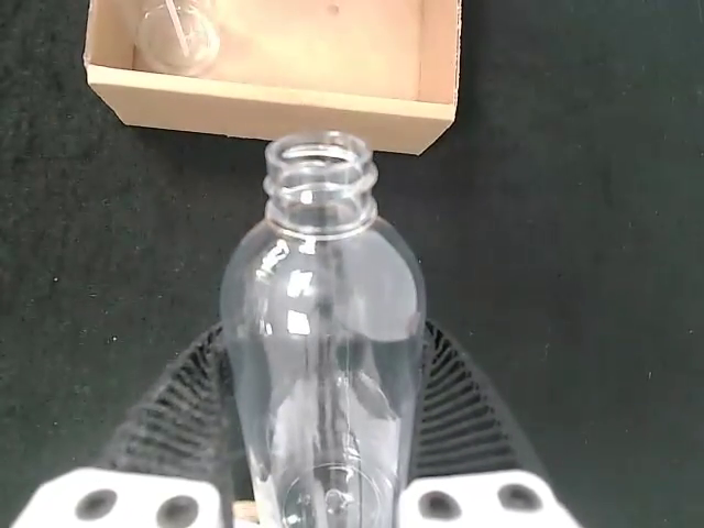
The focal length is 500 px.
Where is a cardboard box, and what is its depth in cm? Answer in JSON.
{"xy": [263, 108], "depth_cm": 20.8}
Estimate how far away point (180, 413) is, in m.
0.096
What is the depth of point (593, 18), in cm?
28.0
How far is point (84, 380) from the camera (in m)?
0.235
